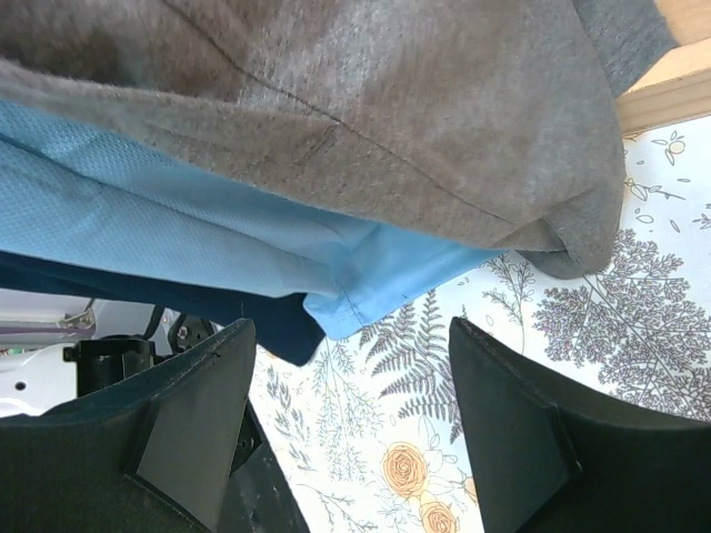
Which of the point at column 29, row 294 and the point at column 538, row 500 is the camera farther from?

The point at column 29, row 294.

Which of the point at column 224, row 339 and the point at column 553, row 308 is the camera farther from?

The point at column 553, row 308.

Which of the point at column 86, row 384 and the point at column 71, row 131 is the camera farther from?

The point at column 86, row 384.

Report the depth value at the point at column 293, row 332.

0.383 metres.

Measure the point at column 538, row 500 to the point at column 224, row 339, straight line.

0.084 metres.

What is the direct line distance between the point at column 29, row 294 and the point at column 553, row 308?

0.712 metres.

